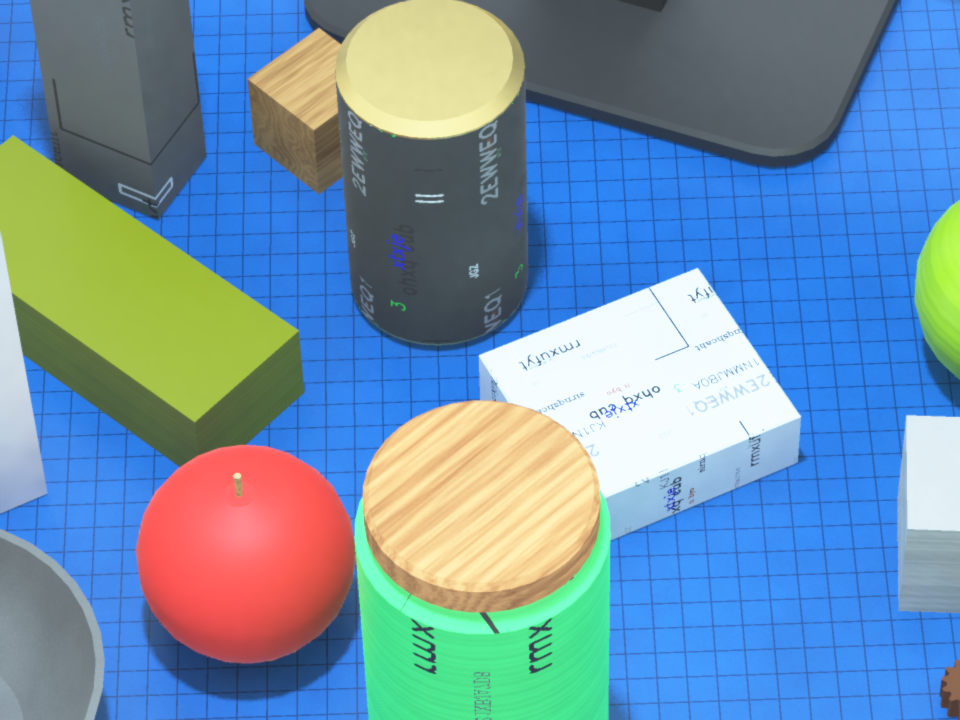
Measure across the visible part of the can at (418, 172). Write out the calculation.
True size ≈ 6.5 cm
Endpoints: (343, 175), (526, 169)
Size in the image = √((526 - 343)² + (175 - 169)²) = 183 px
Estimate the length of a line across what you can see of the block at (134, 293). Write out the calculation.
True size ≈ 6.4 cm
Endpoints: (70, 388), (169, 243)
Size in the image = √((169 - 70)² + (388 - 243)²) = 176 px
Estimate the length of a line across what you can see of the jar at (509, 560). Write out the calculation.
True size ≈ 7.9 cm
Endpoints: (356, 560), (609, 560)
Size in the image = 609 - 356 = 253 px
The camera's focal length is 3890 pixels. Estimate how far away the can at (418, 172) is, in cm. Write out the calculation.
Distance from the camera = focal length · true size / size in the image = 3890 · 6.5 / 183 = 138.2 cm
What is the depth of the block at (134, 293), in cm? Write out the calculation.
Distance from the camera = focal length · true size / size in the image = 3890 · 6.4 / 176 = 141.5 cm
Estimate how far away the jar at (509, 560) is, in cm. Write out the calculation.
Distance from the camera = focal length · true size / size in the image = 3890 · 7.9 / 253 = 121.5 cm
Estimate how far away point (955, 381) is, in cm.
141.2
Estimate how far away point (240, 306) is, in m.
1.394
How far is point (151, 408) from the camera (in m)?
1.380
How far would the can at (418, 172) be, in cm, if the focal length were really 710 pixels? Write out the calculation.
Distance from the camera = focal length · true size / size in the image = 710 · 6.5 / 183 = 25.2 cm
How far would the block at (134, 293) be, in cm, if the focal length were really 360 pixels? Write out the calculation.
Distance from the camera = focal length · true size / size in the image = 360 · 6.4 / 176 = 13.1 cm
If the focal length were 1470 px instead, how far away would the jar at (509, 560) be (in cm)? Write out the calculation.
Distance from the camera = focal length · true size / size in the image = 1470 · 7.9 / 253 = 45.9 cm
